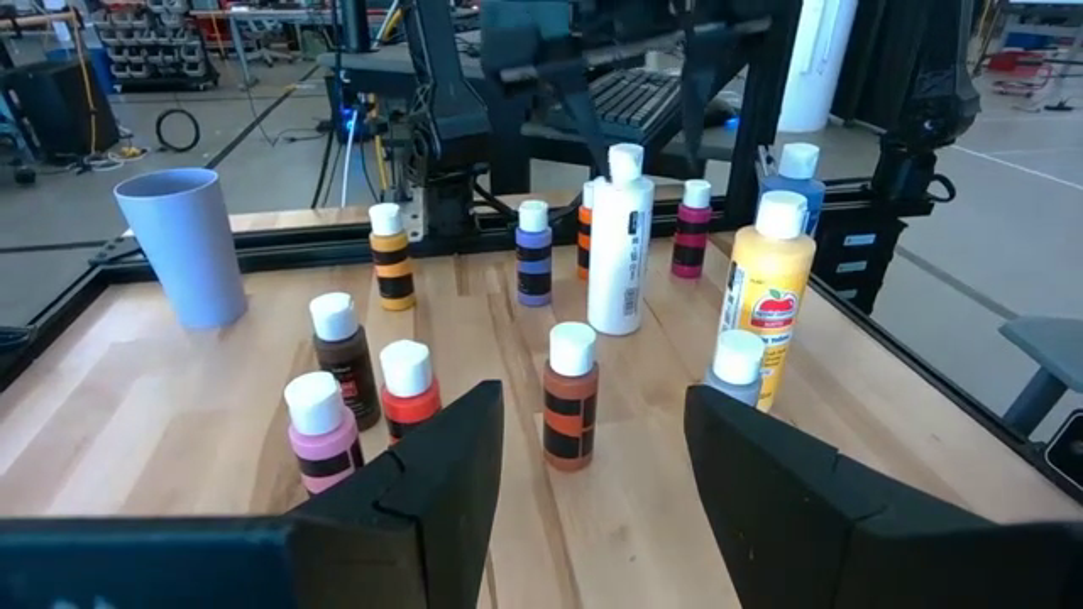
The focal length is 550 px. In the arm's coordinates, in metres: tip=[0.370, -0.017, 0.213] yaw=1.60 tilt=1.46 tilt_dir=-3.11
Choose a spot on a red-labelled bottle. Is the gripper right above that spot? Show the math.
Red-labelled bottle: at (412, 405)
Spot straight below the gripper: below the picture
Gap right in the picture: about -0.088 m
Gap up in the picture: about 0.161 m
Picture right, in the arm's axes = (cos(yaw), sin(yaw)) = (cos(1.60), sin(1.60)) = (-0.029, 1.000)
Picture up, in the arm's axes = (-sin(yaw), cos(yaw)) = (-1.000, -0.029)
Move = gap right * picture right + gap up * picture up = -0.088 * (-0.029, 1.000) + 0.161 * (-1.000, -0.029) = (-0.158, -0.093) m
Target = tip + move = (0.370, -0.017) + (-0.158, -0.093) = (0.212, -0.110) m
Distance to move = sqrt((-0.158)^2 + (-0.093)^2) = 0.183 m
Lined up (within 0.02 m)? 0.183 >= 0.02, so no
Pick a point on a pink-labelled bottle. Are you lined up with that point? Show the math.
Pink-labelled bottle: at (325, 442)
Spot straight below the gripper: below the picture
Gap right in the picture: about -0.127 m
Gap up in the picture: about 0.131 m
Picture right, in the arm's axes = (cos(yaw), sin(yaw)) = (cos(1.60), sin(1.60)) = (-0.029, 1.000)
Picture up, in the arm's axes = (-sin(yaw), cos(yaw)) = (-1.000, -0.029)
Move = gap right * picture right + gap up * picture up = -0.127 * (-0.029, 1.000) + 0.131 * (-1.000, -0.029) = (-0.127, -0.131) m
Target = tip + move = (0.370, -0.017) + (-0.127, -0.131) = (0.243, -0.148) m
Distance to move = sqrt((-0.127)^2 + (-0.131)^2) = 0.182 m
Lined up (within 0.02 m)? 0.182 >= 0.02, so no
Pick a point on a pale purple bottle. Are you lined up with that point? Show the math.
Pale purple bottle: at (532, 234)
Spot straight below the gripper: below the picture
Gap right in the picture: about -0.027 m
Gap up in the picture: about 0.388 m
Picture right, in the arm's axes = (cos(yaw), sin(yaw)) = (cos(1.60), sin(1.60)) = (-0.029, 1.000)
Picture up, in the arm's axes = (-sin(yaw), cos(yaw)) = (-1.000, -0.029)
Move = gap right * picture right + gap up * picture up = -0.027 * (-0.029, 1.000) + 0.388 * (-1.000, -0.029) = (-0.387, -0.038) m
Target = tip + move = (0.370, -0.017) + (-0.387, -0.038) = (-0.017, -0.055) m
Distance to move = sqrt((-0.387)^2 + (-0.038)^2) = 0.389 m
Lined up (within 0.02 m)? 0.389 >= 0.02, so no
